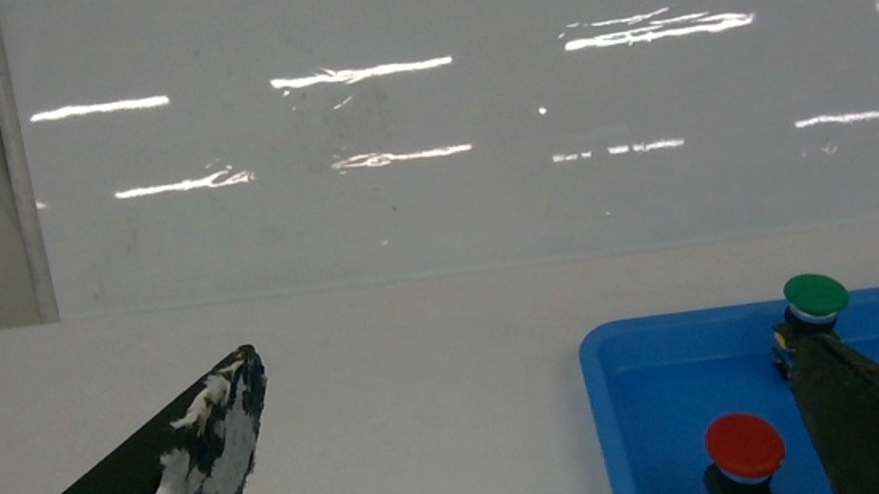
**What's the camera's distance to the shallow blue tray located at (x=662, y=376)?**
47.1 centimeters

**I need the width of the green button located at (x=815, y=293).**
3.8 centimeters

**dist the shallow blue tray located at (x=662, y=376) to the green button located at (x=815, y=293)?**
12.0 centimeters

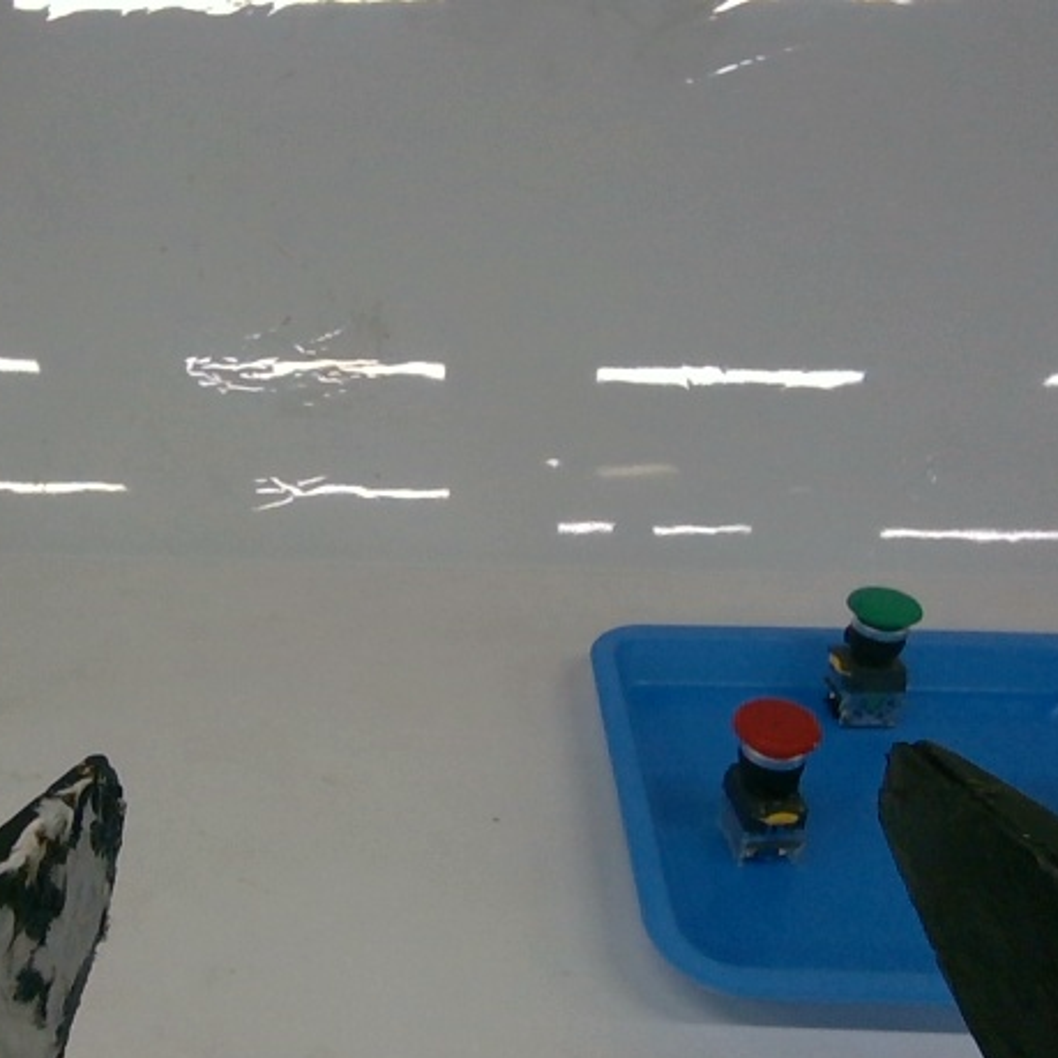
**What's the camera's distance to the green button located at (x=881, y=609)?**
50.0 centimeters

**I need the width of the red button located at (x=773, y=727).**
3.6 centimeters

**dist the green button located at (x=881, y=609) to the shallow blue tray located at (x=1045, y=747)?**
12.8 centimeters

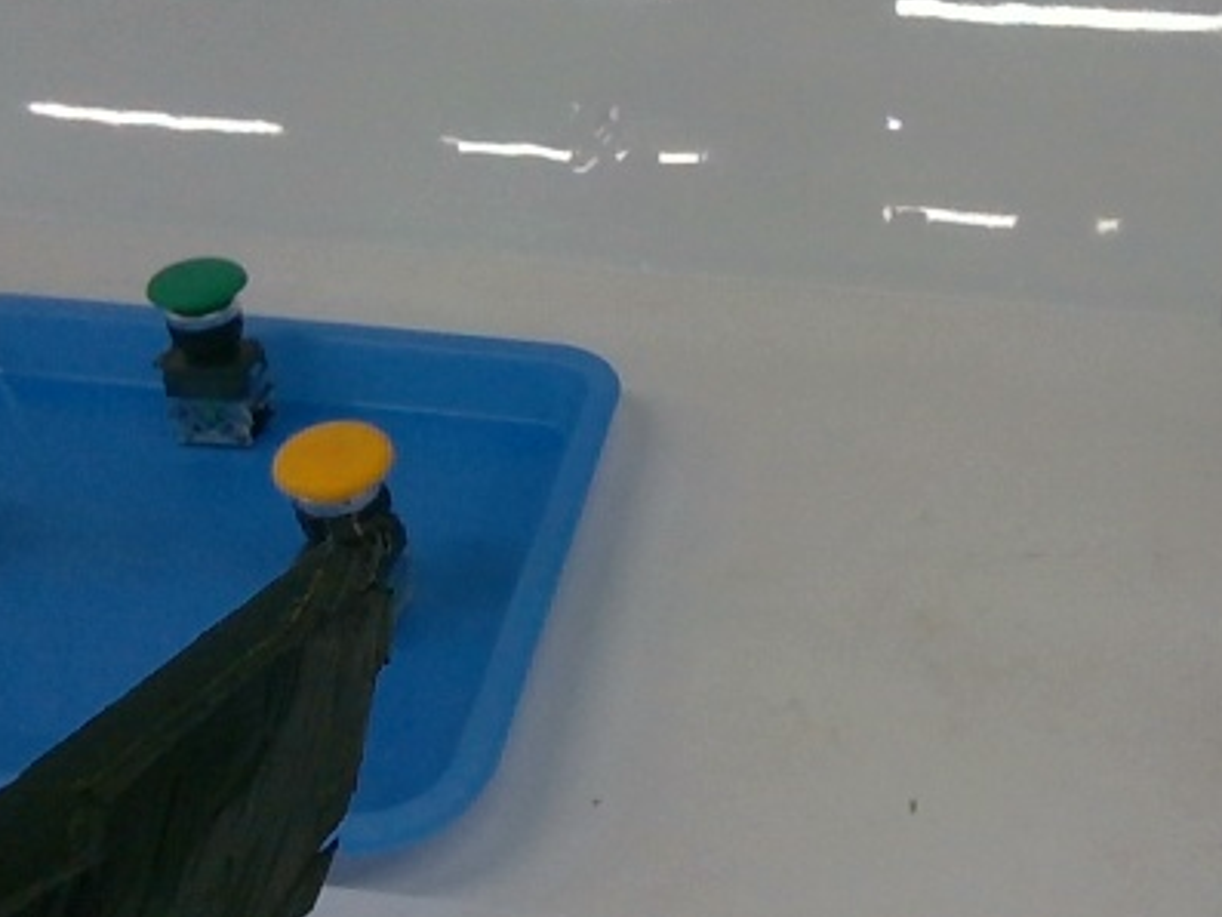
**What's the camera's distance to the green button located at (x=198, y=287)?**
49.3 centimeters

**I need the width of the yellow button located at (x=337, y=460).**
3.8 centimeters

**dist the green button located at (x=198, y=287) to the yellow button located at (x=337, y=460)?**
13.5 centimeters

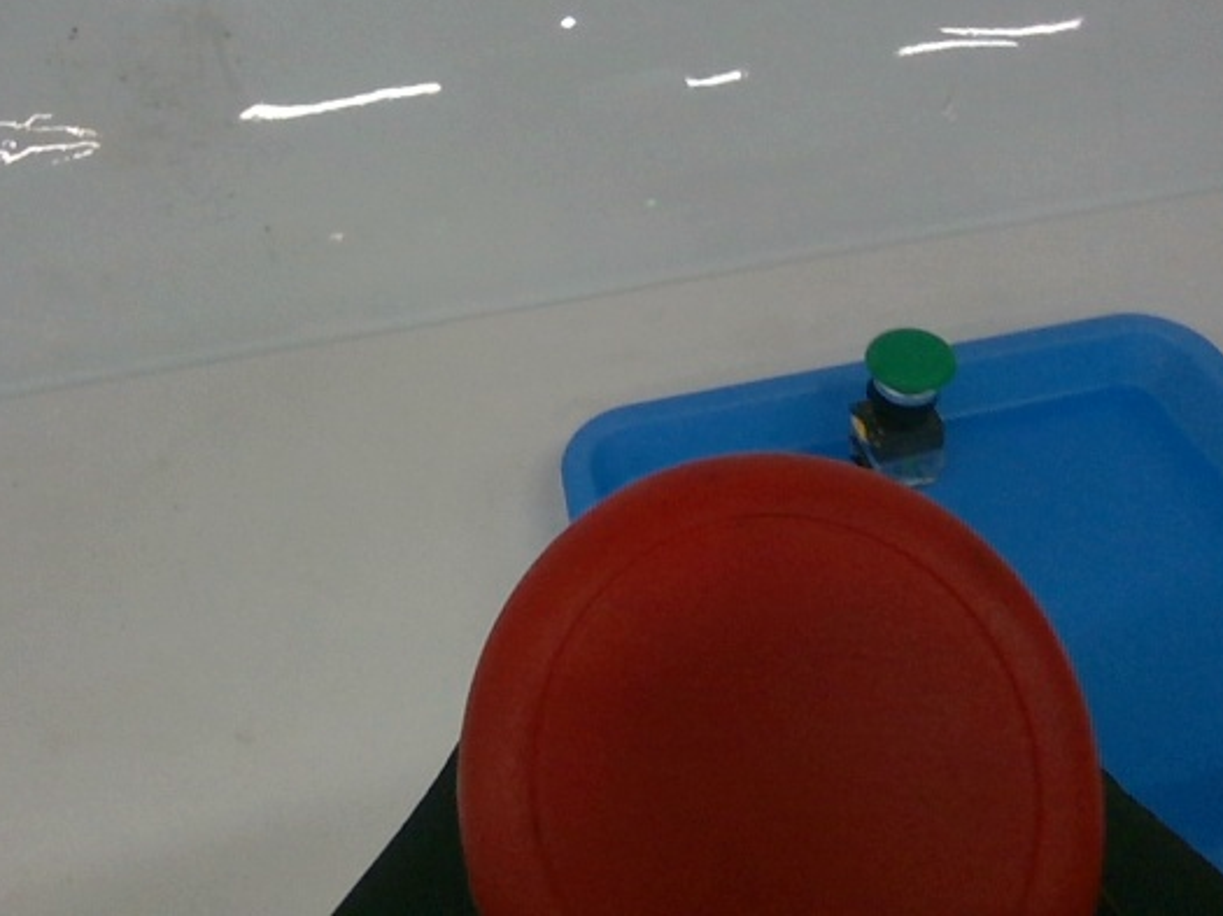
**What's the camera's distance to the green button located at (x=912, y=362)?**
39.7 centimeters

**dist the shallow blue tray located at (x=1191, y=544) to the green button located at (x=912, y=362)?**
15.3 centimeters

